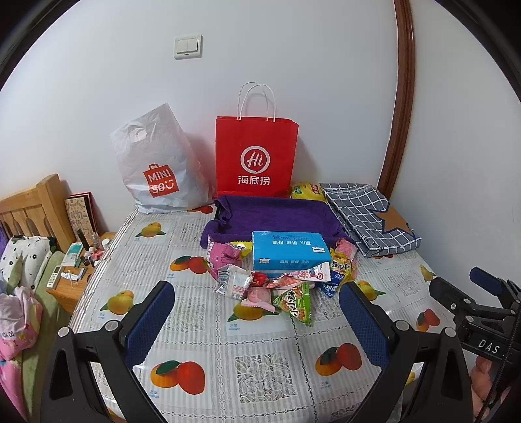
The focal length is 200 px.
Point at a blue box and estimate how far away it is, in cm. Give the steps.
Position in the image: (289, 250)
Endpoints: (252, 253), (330, 253)
Size in pixels = 330 − 252 = 78 px
Physical size ≈ 15.5 cm
Distance from the camera = focal length × physical size / size in pixels = 200 × 15.5 / 78 = 39.7 cm
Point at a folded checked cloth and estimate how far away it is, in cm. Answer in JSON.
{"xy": [368, 214], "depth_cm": 60.2}
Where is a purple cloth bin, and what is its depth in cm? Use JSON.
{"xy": [277, 214], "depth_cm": 59.5}
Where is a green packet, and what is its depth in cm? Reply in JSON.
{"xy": [294, 306], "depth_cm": 30.2}
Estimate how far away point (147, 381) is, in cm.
19.0
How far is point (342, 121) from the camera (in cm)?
60.8
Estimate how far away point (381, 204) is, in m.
0.624
